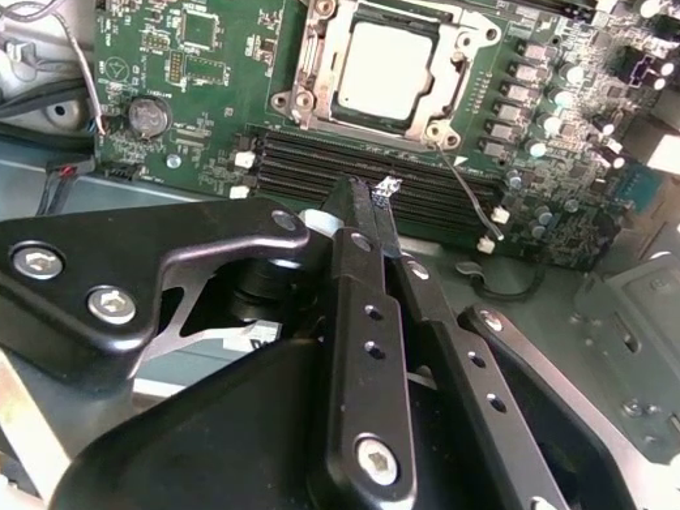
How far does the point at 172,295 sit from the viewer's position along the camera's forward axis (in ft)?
0.316

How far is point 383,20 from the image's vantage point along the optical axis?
0.792ft

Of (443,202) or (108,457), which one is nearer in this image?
(108,457)

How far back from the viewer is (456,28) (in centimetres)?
24.2

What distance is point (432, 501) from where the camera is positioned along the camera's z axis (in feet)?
0.232

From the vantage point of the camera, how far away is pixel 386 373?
0.265ft

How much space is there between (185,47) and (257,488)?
0.240m

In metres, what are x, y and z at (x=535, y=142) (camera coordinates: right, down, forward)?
(0.103, -0.060, 0.276)

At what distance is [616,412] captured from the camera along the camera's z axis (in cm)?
22.9

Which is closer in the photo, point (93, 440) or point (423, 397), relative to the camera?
point (93, 440)

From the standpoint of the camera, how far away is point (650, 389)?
0.751 feet

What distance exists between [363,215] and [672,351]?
6.65 inches

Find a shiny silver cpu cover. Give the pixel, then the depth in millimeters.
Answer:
[324,37], 245 millimeters

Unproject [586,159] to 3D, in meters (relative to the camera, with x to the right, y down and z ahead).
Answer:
(0.136, -0.053, 0.288)

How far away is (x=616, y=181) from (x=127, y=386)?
0.297 metres

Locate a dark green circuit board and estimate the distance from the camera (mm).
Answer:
(201, 48), 251 mm

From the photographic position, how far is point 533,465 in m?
0.075

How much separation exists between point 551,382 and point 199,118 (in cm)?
22.6

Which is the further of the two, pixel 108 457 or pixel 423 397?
pixel 423 397
